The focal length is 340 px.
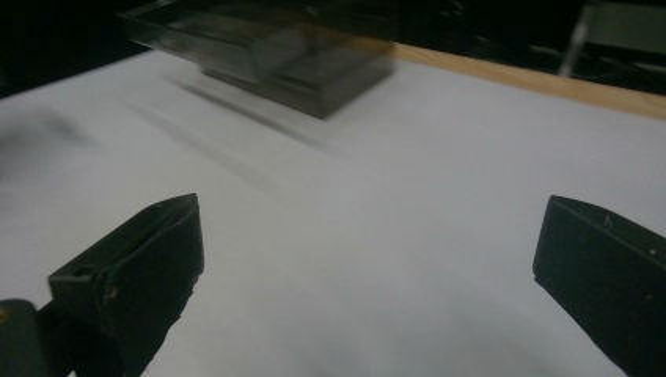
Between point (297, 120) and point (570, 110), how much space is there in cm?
26.9

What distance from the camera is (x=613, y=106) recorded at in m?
0.323

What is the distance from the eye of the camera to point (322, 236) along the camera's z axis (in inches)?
9.34

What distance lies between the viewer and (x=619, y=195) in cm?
24.1

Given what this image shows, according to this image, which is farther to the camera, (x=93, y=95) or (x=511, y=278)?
(x=93, y=95)

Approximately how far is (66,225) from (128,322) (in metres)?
0.270

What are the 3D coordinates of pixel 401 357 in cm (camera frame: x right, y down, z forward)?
(3.6, 8.6, 17.3)

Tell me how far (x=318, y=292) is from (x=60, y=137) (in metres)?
0.355

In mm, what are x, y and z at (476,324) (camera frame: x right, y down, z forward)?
(78, 73, 182)

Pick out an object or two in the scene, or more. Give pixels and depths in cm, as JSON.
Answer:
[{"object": "box", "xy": [314, 63], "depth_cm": 31.2}]

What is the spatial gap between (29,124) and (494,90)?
0.538 meters

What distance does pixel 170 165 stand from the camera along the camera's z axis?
316 millimetres

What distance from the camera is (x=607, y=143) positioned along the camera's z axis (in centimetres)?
28.5

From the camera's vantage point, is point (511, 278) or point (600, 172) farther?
point (600, 172)

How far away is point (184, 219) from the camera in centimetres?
7.8

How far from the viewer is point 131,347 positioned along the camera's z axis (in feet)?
0.200

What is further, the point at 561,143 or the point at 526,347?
the point at 561,143

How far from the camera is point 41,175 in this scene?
1.057ft
